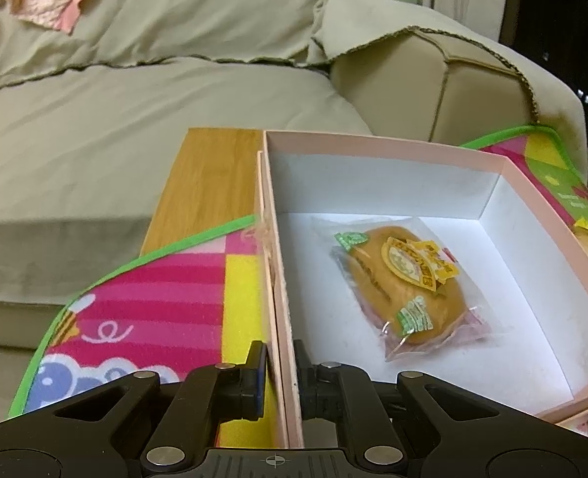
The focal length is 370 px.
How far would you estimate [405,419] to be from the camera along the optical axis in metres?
0.08

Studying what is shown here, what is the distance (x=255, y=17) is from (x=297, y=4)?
0.11 metres

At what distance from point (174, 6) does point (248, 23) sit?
0.19 m

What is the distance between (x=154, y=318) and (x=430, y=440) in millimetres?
155

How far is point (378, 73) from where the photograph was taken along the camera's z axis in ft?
1.74

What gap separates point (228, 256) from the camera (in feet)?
0.74

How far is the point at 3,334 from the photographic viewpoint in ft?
1.70

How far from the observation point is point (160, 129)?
1.649 ft

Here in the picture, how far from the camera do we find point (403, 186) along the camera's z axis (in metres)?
0.25

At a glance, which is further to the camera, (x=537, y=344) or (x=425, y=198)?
(x=425, y=198)

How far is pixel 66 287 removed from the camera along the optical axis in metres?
0.46

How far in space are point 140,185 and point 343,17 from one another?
0.51 meters

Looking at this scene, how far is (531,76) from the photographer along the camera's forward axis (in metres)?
0.36

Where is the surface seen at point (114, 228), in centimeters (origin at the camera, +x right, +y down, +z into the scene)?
(-21.4, -1.5, 40.6)

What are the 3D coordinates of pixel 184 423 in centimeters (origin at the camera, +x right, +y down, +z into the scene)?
(-2.2, 3.8, 6.7)

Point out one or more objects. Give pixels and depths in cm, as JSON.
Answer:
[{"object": "wrapped bun", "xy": [404, 289], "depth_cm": 18.2}, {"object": "beige sofa", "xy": [75, 131], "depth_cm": 49.0}, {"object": "pink box", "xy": [382, 146], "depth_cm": 23.3}]

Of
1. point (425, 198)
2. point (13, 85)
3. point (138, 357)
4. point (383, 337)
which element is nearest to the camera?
point (138, 357)

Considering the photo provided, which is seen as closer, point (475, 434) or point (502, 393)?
point (475, 434)
